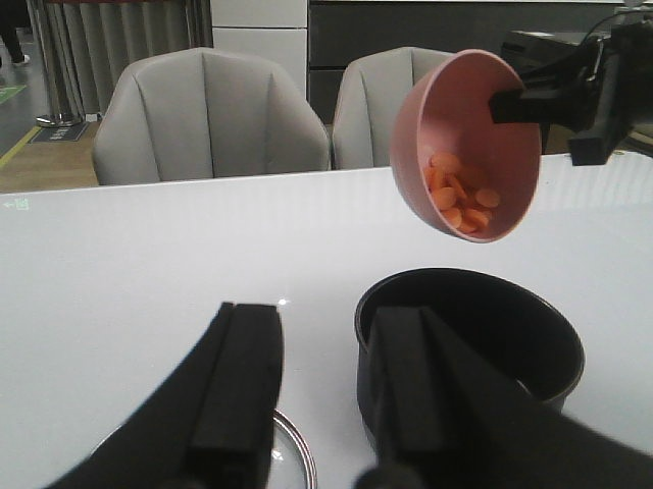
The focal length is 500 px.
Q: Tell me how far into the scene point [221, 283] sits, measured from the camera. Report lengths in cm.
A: 59.3 centimetres
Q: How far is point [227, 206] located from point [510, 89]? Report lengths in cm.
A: 50.9 centimetres
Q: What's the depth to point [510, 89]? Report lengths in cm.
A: 37.1 centimetres
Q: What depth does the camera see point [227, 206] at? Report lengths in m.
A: 0.781 metres
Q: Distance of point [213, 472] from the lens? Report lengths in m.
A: 0.071 metres
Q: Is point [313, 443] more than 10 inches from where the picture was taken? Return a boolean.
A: true
